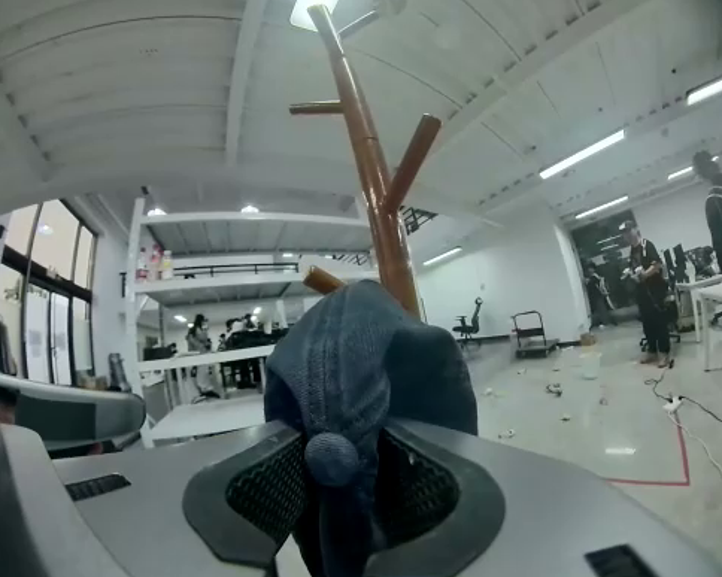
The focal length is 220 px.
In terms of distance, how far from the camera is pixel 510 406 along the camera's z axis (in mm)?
1930

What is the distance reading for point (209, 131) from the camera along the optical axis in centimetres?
151.4

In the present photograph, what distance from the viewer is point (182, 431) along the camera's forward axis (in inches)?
31.90

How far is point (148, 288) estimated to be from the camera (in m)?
0.90

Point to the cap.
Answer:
(363, 374)

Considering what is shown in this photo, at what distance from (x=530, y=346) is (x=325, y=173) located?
442.2 cm

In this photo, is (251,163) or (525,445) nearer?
(525,445)

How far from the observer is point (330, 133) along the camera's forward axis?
77.95 inches

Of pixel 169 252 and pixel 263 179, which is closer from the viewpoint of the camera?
pixel 169 252

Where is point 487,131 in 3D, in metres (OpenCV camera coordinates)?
(1.427, -1.754, 2.137)

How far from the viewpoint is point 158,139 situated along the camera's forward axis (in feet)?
4.38

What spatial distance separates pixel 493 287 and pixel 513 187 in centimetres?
205.6

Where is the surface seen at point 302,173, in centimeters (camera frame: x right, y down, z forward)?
(-61.0, -125.0, 225.8)

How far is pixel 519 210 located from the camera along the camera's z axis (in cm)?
390.4

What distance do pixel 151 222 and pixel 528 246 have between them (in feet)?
17.38

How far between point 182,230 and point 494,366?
4.54m

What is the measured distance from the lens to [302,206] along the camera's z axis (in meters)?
2.80

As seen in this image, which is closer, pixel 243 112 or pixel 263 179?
pixel 243 112
